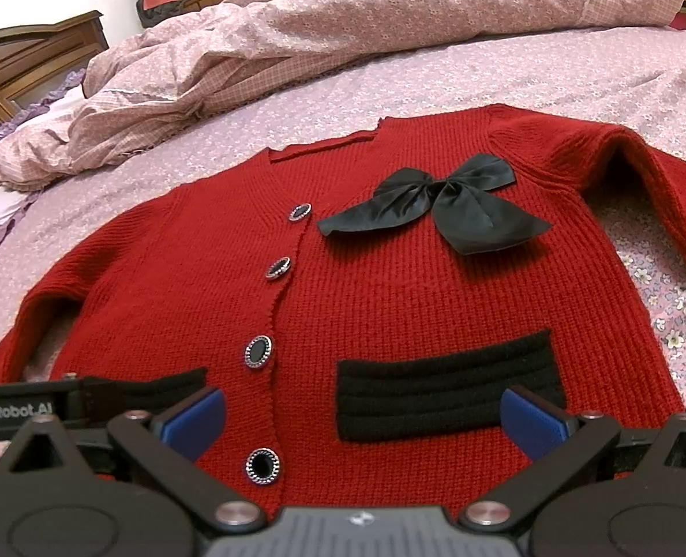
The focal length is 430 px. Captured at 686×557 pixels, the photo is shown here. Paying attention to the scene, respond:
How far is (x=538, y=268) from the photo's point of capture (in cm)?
23.5

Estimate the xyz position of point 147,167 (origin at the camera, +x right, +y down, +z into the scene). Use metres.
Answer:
(-0.338, -0.192, 0.672)

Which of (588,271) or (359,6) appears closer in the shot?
(588,271)

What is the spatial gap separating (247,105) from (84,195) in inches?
14.09

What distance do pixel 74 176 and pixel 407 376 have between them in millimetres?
964

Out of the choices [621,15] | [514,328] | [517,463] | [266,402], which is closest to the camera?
[517,463]

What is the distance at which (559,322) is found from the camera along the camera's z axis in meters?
0.207

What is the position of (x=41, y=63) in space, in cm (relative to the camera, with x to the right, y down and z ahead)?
(-134.2, -94.9, 136.5)

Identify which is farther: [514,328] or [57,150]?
[57,150]

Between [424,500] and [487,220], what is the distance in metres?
0.182

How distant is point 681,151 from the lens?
280mm

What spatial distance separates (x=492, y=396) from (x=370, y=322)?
8.5 cm

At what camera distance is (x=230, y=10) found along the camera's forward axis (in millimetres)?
1071

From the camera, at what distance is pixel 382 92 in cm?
57.8

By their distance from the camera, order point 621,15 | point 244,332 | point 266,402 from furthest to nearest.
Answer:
point 621,15 → point 244,332 → point 266,402

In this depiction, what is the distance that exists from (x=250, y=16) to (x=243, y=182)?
456 millimetres

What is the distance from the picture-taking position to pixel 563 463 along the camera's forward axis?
0.213 ft

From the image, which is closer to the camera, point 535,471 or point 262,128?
point 535,471

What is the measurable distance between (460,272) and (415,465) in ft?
0.390

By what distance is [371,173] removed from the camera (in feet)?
1.243

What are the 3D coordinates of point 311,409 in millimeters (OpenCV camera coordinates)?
(-18, 73, 231)

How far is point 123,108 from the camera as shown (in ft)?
2.372

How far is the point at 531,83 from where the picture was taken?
0.471 m
